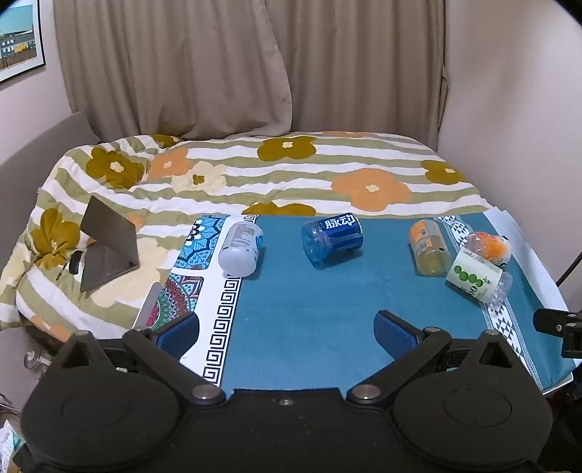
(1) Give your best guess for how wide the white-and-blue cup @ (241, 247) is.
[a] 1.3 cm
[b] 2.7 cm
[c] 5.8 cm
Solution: [c] 5.8 cm
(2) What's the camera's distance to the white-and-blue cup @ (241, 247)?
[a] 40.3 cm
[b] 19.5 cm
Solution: [a] 40.3 cm
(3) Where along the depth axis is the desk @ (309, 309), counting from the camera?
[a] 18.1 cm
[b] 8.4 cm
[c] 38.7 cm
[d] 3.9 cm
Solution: [c] 38.7 cm
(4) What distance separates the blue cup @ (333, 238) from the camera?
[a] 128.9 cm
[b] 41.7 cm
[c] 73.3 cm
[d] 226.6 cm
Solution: [b] 41.7 cm
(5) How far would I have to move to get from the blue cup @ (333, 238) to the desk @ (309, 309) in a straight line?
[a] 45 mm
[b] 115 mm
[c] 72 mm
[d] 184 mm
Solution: [b] 115 mm
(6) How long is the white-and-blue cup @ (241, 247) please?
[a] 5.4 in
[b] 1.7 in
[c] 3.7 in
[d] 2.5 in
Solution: [c] 3.7 in
